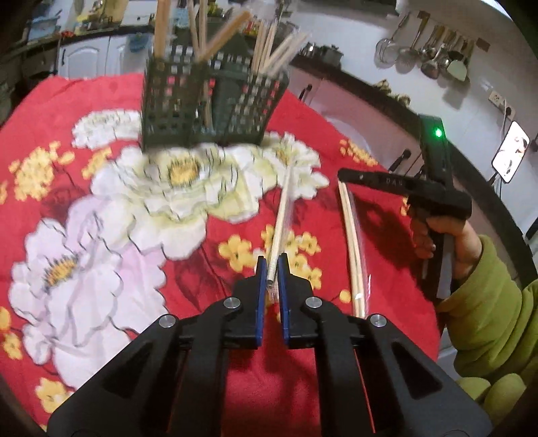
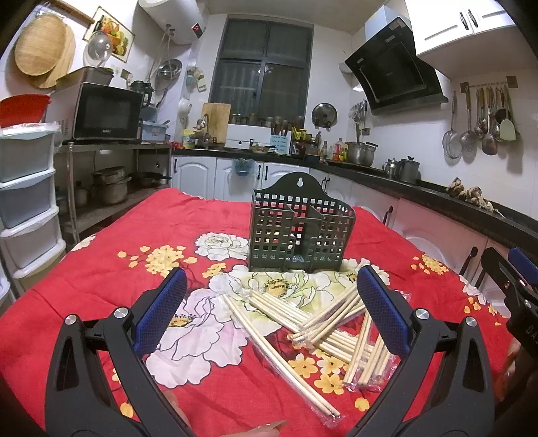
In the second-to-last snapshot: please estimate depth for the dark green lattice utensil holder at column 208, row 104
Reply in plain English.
Maybe 21.0 cm.

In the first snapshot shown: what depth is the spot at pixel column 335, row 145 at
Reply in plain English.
Its depth is about 39.1 cm.

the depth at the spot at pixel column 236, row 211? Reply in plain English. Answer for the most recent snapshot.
Close to 60.7 cm.

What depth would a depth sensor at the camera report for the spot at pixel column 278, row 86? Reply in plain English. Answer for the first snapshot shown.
23.3 cm or so.

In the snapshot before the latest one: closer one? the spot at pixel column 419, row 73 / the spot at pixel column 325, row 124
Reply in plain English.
The spot at pixel column 325, row 124 is the nearer one.

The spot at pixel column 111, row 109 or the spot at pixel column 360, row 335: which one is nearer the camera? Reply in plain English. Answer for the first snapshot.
The spot at pixel column 360, row 335 is nearer.

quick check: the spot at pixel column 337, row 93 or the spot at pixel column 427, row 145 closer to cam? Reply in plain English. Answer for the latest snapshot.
That's the spot at pixel column 427, row 145.

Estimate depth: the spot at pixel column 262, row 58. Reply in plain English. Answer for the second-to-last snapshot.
It's 24.1 cm away.

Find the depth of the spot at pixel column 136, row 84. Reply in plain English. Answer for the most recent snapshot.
95.1 cm or so.

